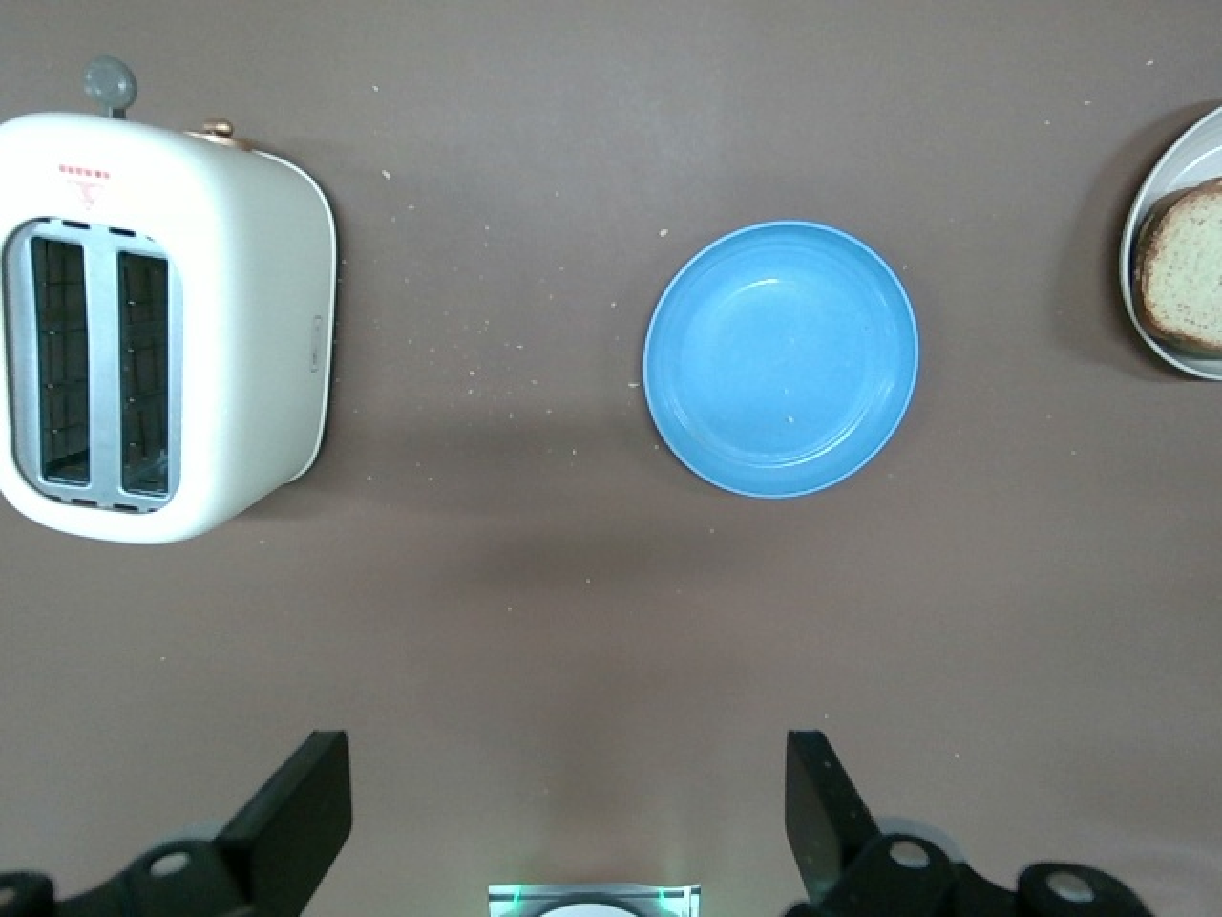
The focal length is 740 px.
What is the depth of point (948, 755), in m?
0.650
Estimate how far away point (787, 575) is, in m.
0.600
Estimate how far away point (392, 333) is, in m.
0.540
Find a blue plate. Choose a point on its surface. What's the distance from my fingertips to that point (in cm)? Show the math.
Where the fingertips would meet: pixel (570, 746), depth: about 16.4 cm
Blue plate: pixel (781, 358), depth: about 54.6 cm
Ahead = object depth - fingertip depth = 54.6 - 16.4 = 38.2 cm
Right of the fingertips: about 13.2 cm
Down from the fingertips: about -14.2 cm
Distance = sqrt(ahead^2 + right^2 + down^2) = sqrt(38.2^2 + 13.2^2 + (-14.2)^2) = 42.8 cm
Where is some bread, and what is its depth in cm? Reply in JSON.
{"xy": [1184, 262], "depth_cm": 49.9}
